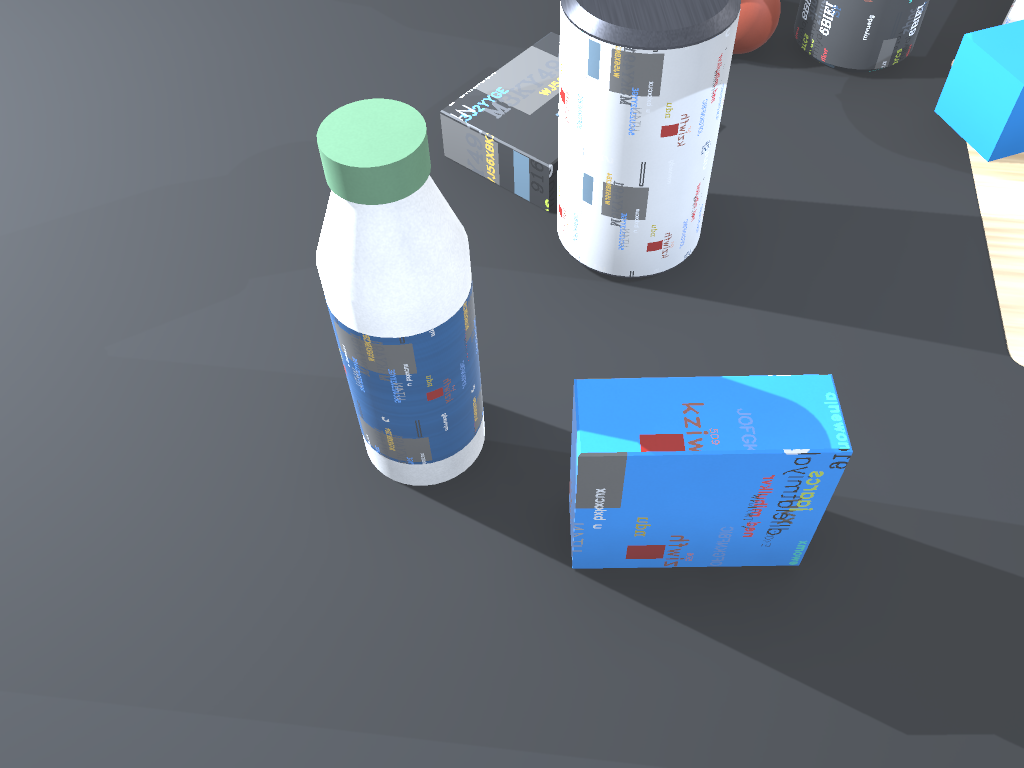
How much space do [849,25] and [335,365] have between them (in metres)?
0.319

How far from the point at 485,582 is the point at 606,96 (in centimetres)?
18.2

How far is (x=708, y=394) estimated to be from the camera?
28.7 cm

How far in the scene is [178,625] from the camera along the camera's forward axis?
32.4 centimetres

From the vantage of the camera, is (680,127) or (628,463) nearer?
(628,463)

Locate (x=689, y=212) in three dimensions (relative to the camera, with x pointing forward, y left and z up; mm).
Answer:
(395, -75, 72)

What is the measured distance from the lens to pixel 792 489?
0.290 metres

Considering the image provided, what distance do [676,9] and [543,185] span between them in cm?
12.1

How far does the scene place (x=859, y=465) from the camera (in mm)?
356

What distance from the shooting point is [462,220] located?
1.463 feet

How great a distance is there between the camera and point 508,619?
1.058 feet

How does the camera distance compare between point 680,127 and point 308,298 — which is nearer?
point 680,127

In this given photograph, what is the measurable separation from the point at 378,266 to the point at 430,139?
0.234 m

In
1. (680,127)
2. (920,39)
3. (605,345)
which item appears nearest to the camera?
(680,127)

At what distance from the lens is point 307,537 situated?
1.129ft

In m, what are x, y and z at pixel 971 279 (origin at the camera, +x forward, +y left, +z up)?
(0.414, -0.203, 0.046)

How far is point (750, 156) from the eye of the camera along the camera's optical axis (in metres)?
0.469
